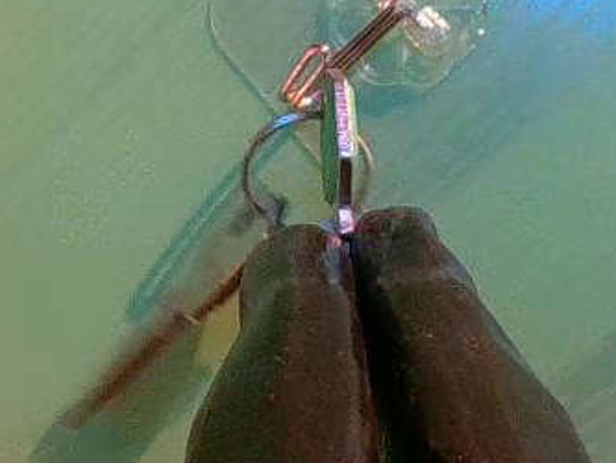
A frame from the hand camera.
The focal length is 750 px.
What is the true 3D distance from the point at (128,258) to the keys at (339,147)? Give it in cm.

6.5

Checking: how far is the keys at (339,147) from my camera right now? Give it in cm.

10.9

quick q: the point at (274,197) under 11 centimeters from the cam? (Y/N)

N

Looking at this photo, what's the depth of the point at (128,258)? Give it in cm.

15.6

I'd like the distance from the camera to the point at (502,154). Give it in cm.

13.7

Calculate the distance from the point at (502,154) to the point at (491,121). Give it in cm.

0.6

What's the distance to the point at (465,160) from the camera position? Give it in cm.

13.8

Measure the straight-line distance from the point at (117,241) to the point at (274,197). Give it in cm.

3.7

